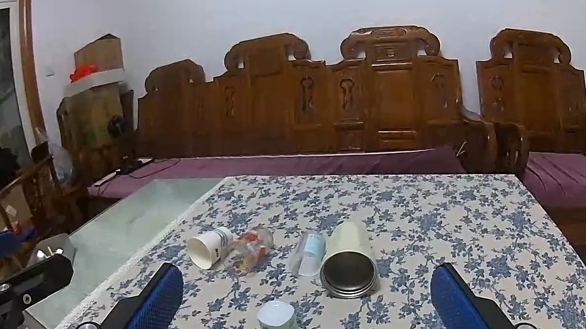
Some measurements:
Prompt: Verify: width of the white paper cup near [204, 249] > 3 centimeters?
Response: yes

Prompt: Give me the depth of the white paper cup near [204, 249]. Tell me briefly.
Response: That's 56.9 centimeters.

